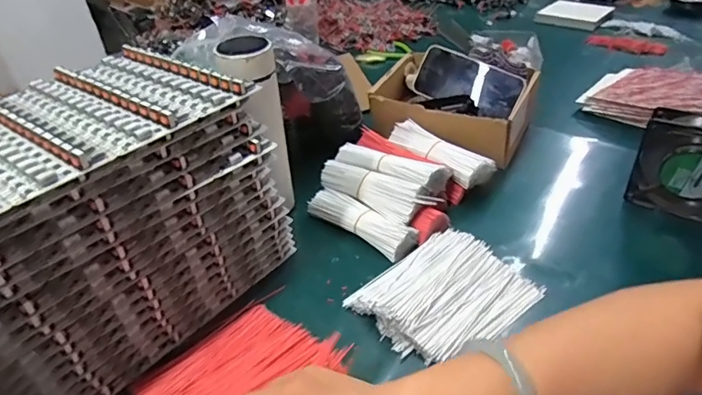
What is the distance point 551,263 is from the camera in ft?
1.832

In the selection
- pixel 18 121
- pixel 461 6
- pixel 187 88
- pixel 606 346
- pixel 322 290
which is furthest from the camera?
pixel 461 6

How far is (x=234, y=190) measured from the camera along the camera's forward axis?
0.495 meters

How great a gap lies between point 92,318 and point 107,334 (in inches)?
0.96

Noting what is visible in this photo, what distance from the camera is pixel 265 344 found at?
0.466 meters

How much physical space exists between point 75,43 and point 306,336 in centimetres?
222.9

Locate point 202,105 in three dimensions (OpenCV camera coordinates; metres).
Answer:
(-0.129, -0.080, 0.428)

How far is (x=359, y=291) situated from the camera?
532mm

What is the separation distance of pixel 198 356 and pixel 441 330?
234 mm

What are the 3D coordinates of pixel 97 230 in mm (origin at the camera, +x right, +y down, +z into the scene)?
(-195, 25, 379)

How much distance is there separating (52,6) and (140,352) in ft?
6.942

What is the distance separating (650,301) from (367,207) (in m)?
0.347

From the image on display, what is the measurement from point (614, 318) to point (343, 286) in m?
0.287

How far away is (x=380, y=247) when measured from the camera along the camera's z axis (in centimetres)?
58.9

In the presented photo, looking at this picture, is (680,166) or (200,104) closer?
(200,104)

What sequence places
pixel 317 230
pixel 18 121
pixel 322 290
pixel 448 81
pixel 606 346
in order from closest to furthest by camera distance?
pixel 606 346 < pixel 18 121 < pixel 322 290 < pixel 317 230 < pixel 448 81

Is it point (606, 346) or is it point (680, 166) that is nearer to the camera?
point (606, 346)

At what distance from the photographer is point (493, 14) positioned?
53.06 inches

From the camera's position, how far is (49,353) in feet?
1.295

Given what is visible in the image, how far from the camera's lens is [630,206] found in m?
0.627

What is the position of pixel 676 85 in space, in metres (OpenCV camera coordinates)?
(0.507, -0.174, 0.768)

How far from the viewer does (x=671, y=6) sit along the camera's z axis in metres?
1.224

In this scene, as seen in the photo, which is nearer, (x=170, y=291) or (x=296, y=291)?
(x=170, y=291)
